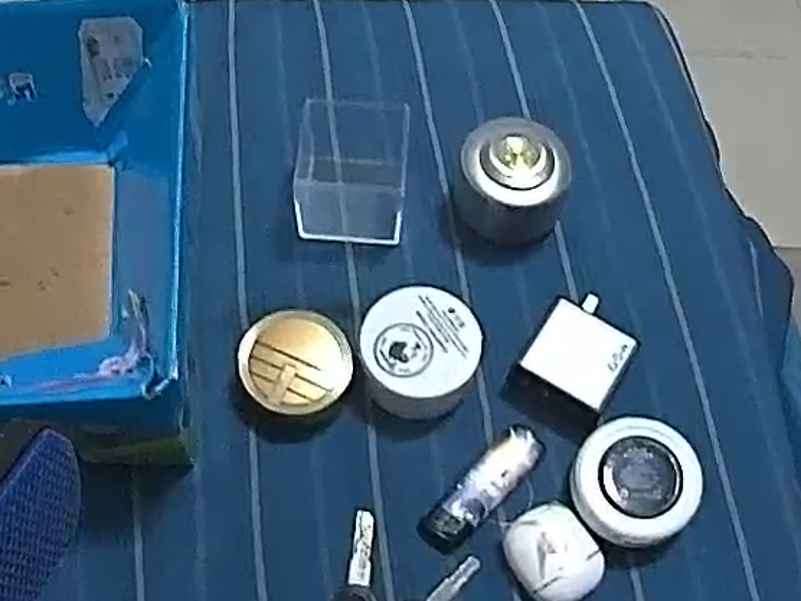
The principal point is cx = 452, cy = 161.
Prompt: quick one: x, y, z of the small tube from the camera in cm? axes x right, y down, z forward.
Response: [2.1, 16.5, 45.9]

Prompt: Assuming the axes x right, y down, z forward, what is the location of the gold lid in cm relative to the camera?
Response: [-8.4, 10.4, 46.9]

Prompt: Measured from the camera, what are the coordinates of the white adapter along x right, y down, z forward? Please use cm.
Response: [7.1, 10.1, 48.9]

